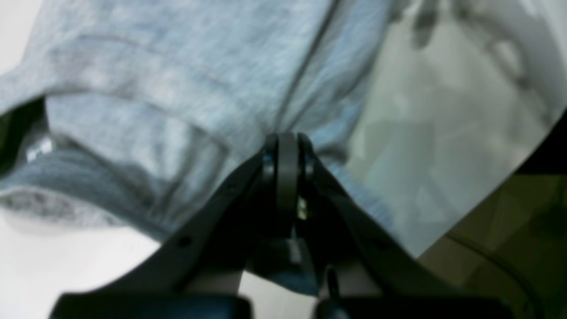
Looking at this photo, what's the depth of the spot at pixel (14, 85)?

Roughly 11.8 centimeters.

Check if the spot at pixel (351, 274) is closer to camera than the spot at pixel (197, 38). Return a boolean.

True

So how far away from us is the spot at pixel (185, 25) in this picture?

Roughly 13.6 centimeters.

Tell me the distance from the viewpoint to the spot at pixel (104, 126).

Roughly 12.7 centimeters.

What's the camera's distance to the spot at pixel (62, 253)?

Roughly 12.8 centimeters.

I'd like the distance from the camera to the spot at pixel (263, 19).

Roughly 13.8 centimeters.

